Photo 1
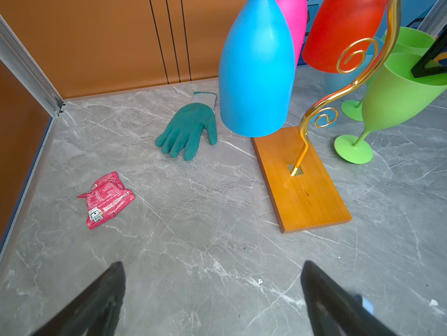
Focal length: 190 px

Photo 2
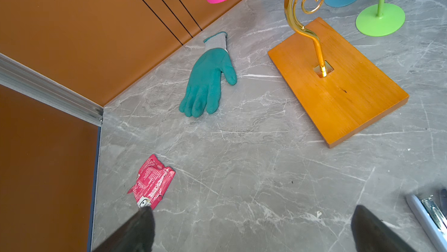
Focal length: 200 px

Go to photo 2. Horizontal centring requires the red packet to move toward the right.
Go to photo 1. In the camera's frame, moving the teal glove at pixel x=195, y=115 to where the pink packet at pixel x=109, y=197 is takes 15 centimeters left, 17 centimeters down and 11 centimeters back.
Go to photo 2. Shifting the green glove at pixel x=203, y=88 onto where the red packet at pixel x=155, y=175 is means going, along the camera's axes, 8 centimeters left, 16 centimeters down and 5 centimeters back.
